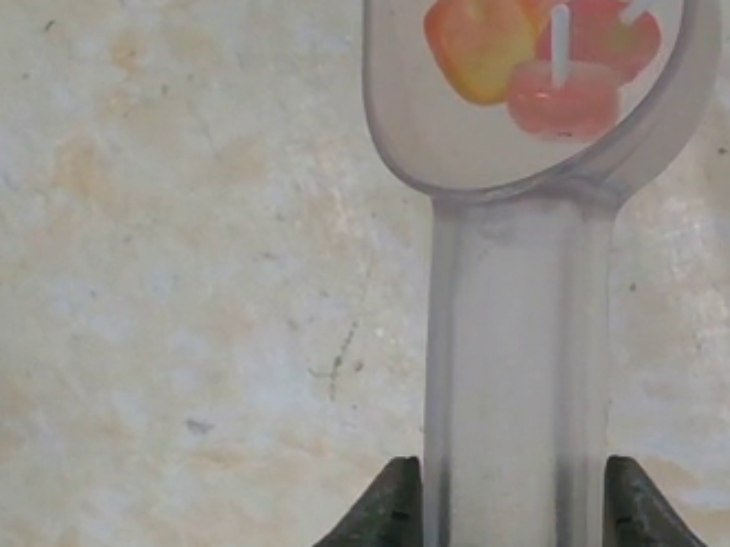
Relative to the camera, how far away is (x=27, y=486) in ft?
1.364

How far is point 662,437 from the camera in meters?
0.287

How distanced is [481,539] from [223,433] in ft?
0.809

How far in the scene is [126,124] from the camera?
334 millimetres

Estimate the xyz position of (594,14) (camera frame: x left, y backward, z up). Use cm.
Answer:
(-3.2, -13.4, 3.7)

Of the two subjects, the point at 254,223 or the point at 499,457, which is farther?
the point at 254,223

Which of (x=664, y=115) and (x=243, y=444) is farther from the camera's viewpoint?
(x=243, y=444)

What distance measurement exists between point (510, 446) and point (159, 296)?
244 mm

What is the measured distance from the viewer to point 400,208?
30.1cm

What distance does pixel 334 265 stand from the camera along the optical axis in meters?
0.318

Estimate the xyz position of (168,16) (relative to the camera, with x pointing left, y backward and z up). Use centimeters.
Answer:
(5.8, -31.4, 7.8)

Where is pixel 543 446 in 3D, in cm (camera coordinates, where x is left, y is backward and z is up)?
(-2.4, -12.6, -2.3)

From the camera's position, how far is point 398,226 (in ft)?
0.996

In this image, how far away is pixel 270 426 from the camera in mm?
352

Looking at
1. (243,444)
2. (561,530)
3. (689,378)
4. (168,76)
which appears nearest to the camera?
(561,530)

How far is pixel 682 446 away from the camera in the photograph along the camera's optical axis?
0.936ft

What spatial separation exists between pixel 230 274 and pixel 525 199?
216mm

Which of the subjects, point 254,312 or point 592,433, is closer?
point 592,433

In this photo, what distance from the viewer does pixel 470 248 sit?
0.132m

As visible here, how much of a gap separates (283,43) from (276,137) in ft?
0.096

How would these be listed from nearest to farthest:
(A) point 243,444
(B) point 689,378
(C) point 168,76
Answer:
(B) point 689,378
(C) point 168,76
(A) point 243,444

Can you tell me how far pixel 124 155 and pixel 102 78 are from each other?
0.025m

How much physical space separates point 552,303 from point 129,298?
0.255 meters
